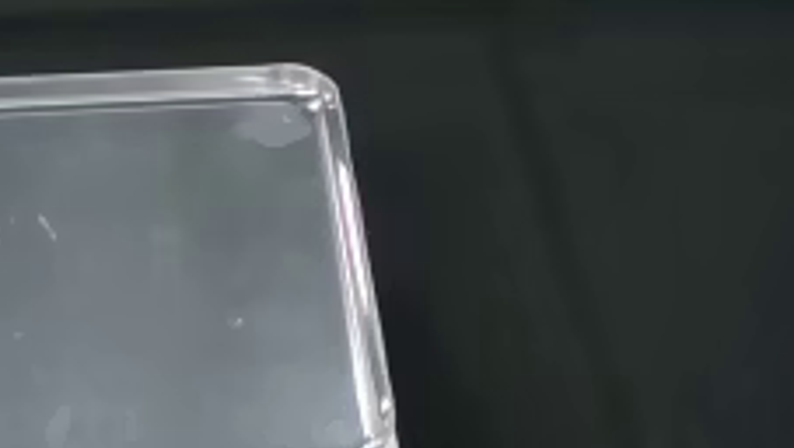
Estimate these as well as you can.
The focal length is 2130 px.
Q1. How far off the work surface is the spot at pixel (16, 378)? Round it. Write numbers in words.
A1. Six centimetres.

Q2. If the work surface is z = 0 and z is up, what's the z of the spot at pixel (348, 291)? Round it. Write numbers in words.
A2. Seven centimetres.

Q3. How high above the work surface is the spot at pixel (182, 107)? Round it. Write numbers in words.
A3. Seven centimetres.

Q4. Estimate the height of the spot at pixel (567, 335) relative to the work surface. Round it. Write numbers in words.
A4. Zero centimetres.

